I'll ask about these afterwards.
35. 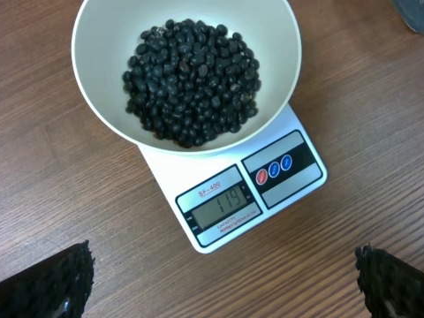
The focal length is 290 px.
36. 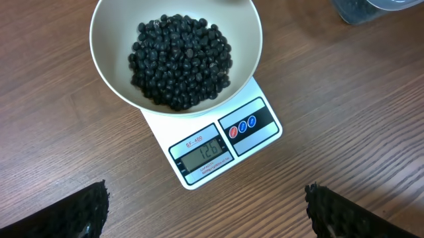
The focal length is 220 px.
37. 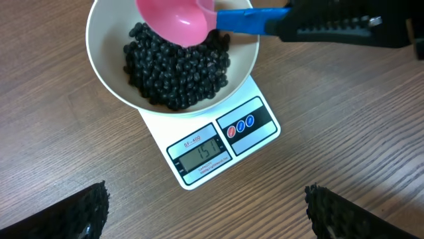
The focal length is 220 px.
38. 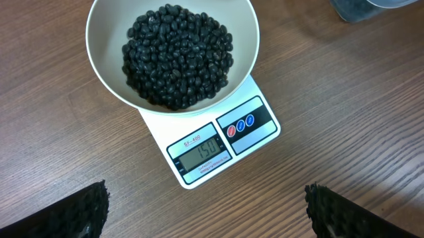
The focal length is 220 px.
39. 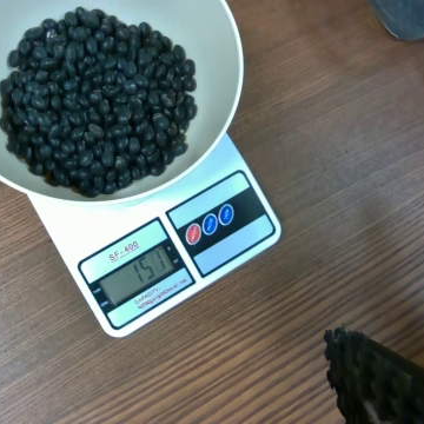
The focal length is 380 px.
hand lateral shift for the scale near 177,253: 1.3 cm to the right
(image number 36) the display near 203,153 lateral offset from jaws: 1.1 cm to the left
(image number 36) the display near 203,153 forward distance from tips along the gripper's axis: 15.8 cm
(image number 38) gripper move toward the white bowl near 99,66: 10.7 cm to the left, 2.8 cm up and 13.4 cm forward
